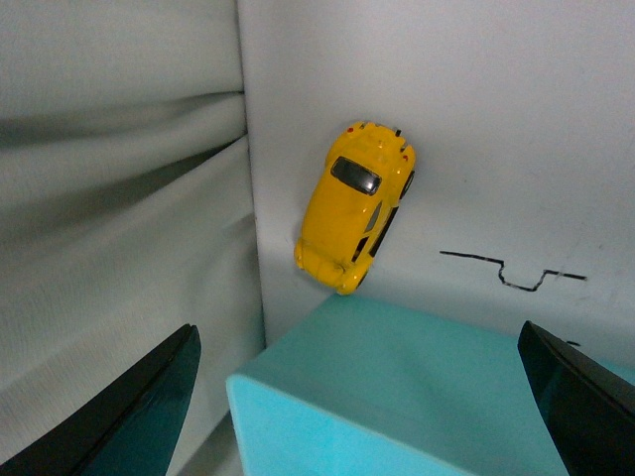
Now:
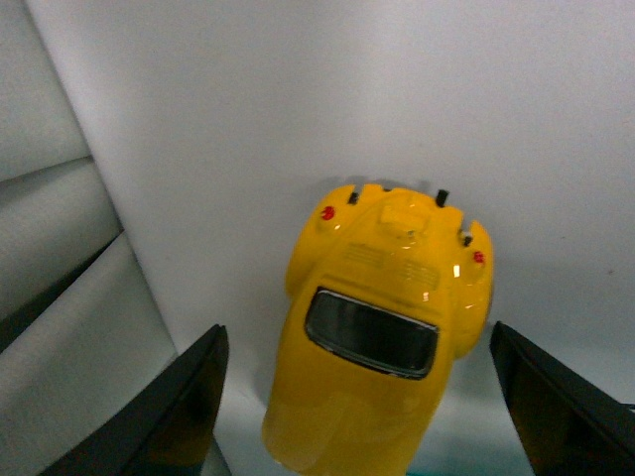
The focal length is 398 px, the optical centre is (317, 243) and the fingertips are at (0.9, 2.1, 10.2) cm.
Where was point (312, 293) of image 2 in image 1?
[336, 158]
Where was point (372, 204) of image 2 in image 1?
[369, 130]
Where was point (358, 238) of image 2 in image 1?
[359, 140]
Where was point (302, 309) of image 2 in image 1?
[331, 165]
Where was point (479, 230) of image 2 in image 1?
[409, 148]
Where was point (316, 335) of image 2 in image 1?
[335, 173]
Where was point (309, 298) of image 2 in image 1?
[334, 161]
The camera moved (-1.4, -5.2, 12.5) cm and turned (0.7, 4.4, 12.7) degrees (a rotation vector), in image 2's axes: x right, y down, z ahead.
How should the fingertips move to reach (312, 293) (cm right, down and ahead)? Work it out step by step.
Same point in image 1: (336, 158)
Lens distortion: small
Without the rotation = (336, 158) rotated by (-0.7, -4.4, -12.7) degrees = (287, 164)
Shift in y = 164 - 293 = -129 px
Pixels from centre = 164 - 243 = -79 px
Depth = (focal length × move down - pixels from centre × move ahead) / shift = (398 × (-5.2) - (-79) × 12.5) / (-129) = (-2069.6 - (-987.5)) / (-129) = -1082.1 / (-129) = 8.4 cm
Right of the camera = (x - centre x) × depth / focal length = (312 - 317) × 8.4 / 398 = -0.1 cm
Down from the camera = (y - centre y) × depth / focal length = (293 - 243) × 8.4 / 398 = 1.1 cm
Offset = (right, down, depth) - fingertips = (-0.1, 1.1, 8.4) - (0.9, 2.1, 10.2) = (-1.0, -1.0, -1.8) cm
Would closing now pinch that exact spot? no
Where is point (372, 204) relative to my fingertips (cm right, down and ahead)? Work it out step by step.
Same point in image 1: (369, 130)
Lens distortion: small
Without the rotation = (369, 130) rotated by (-0.7, -4.4, -12.7) degrees = (313, 130)
Shift in y = 130 - 204 = -74 px
Pixels from centre = 130 - 243 = -113 px
Depth = (focal length × move down - pixels from centre × move ahead) / shift = (398 × (-5.2) - (-113) × 12.5) / (-74) = (-2069.6 - (-1412.5)) / (-74) = -657.1 / (-74) = 8.9 cm
Right of the camera = (x - centre x) × depth / focal length = (372 - 317) × 8.9 / 398 = 1.2 cm
Down from the camera = (y - centre y) × depth / focal length = (204 - 243) × 8.9 / 398 = -0.9 cm
Offset = (right, down, depth) - fingertips = (1.2, -0.9, 8.9) - (0.9, 2.1, 10.2) = (0.3, -3.0, -1.3) cm
Would closing now pinch that exact spot? no
